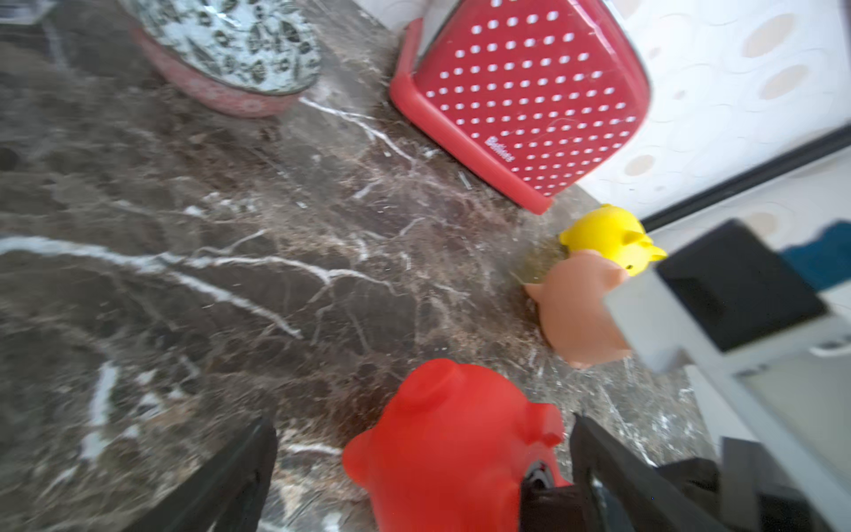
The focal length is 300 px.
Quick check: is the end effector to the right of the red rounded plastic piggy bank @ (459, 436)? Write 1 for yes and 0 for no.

0

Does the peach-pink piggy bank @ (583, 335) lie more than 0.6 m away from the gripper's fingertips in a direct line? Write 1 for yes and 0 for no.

0

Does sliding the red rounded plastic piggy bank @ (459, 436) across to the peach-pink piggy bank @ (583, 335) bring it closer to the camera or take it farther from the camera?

farther

